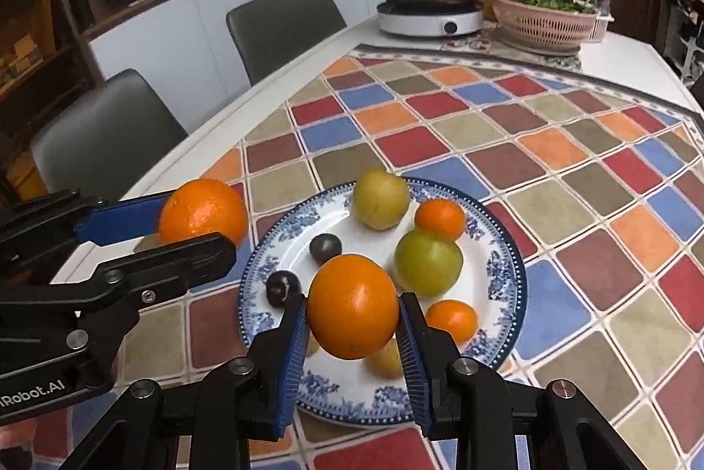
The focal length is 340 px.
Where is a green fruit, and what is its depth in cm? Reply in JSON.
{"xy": [427, 259], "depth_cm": 21.0}
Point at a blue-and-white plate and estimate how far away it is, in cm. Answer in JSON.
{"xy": [336, 389], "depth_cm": 19.1}
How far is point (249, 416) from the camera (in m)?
0.065
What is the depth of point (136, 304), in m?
0.086
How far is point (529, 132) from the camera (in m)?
0.361
